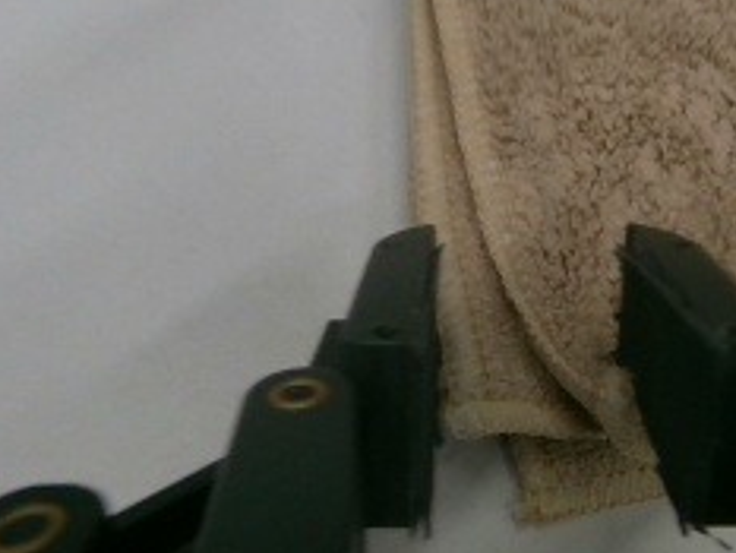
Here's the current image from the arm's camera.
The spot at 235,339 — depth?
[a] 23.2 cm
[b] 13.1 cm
[b]
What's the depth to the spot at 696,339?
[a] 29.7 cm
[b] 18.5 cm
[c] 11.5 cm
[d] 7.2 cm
[d]
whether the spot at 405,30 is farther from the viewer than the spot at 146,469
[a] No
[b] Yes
[b]
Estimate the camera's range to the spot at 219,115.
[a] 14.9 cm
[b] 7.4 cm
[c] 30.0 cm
[a]
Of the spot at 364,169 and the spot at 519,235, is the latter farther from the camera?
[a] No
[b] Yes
[a]
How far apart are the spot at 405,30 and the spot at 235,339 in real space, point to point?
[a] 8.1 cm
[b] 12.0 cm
[a]
